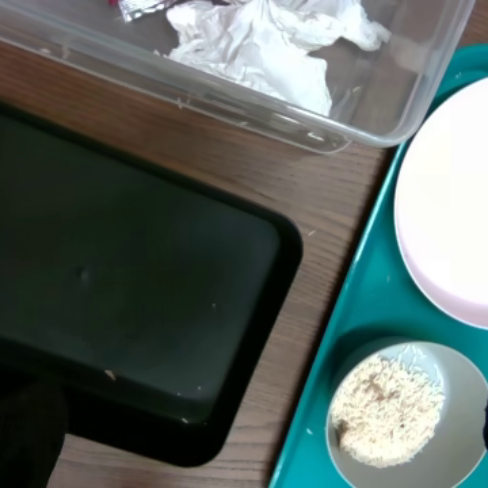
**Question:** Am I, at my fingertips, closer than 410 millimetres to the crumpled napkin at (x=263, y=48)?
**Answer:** yes

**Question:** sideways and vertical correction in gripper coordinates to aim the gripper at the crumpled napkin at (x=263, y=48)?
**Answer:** 9 millimetres to the left, 62 millimetres up

